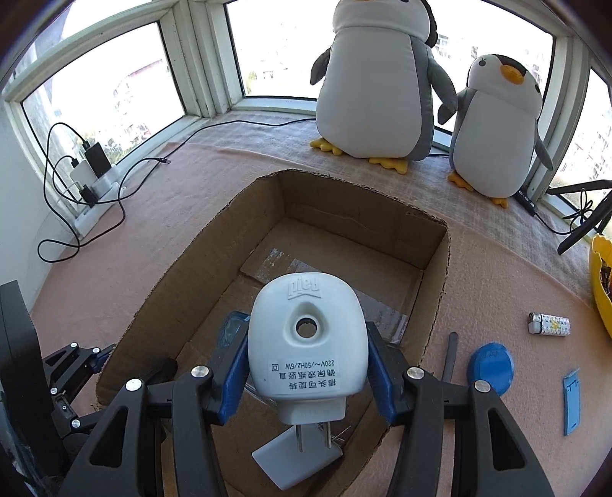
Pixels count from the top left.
Checking: how far is the point at 298,166 from my camera right now? Roughly is fine. Tell me briefly.
The estimated depth of the point at 298,166 from the camera is 12 inches.

Checking: how far is the point at 463,210 from my camera right now? Roughly is fine. Tell me briefly.
The estimated depth of the point at 463,210 from the camera is 10 inches.

Checking: how far is the point at 166,423 from my camera right now? Roughly is fine. Tell me briefly.
The estimated depth of the point at 166,423 from the camera is 6 inches.

Checking: how far is the point at 380,436 from my camera right now? Roughly is fine. Tell me briefly.
The estimated depth of the point at 380,436 from the camera is 3 inches.

Checking: how far is the point at 181,159 from my camera right now? Roughly is fine. Tell me briefly.
The estimated depth of the point at 181,159 from the camera is 15 inches.

